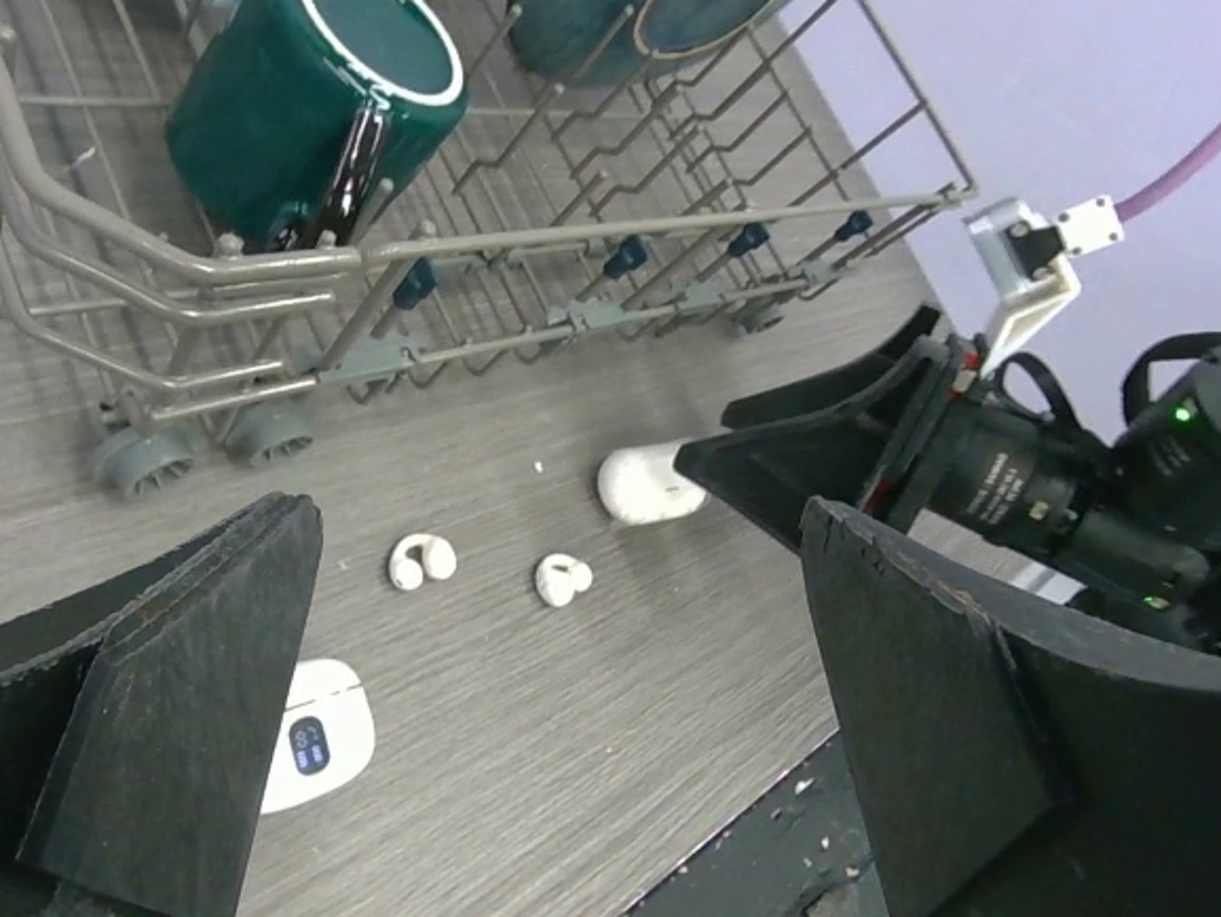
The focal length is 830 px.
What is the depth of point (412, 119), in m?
0.28
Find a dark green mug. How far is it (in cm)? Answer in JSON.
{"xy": [317, 89], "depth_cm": 27.1}
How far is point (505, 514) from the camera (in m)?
0.39
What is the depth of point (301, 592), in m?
0.14
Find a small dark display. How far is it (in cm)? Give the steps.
Pixel: (315, 738)
Edges: (303, 719), (315, 773)
Span in the image = sqrt((315 - 303)^2 + (773 - 719)^2) = 55 px
Real span: about 1.8 cm
Distance from the camera = focal length * real span / span in the image = 830 * 1.8 / 55 = 27.2 cm
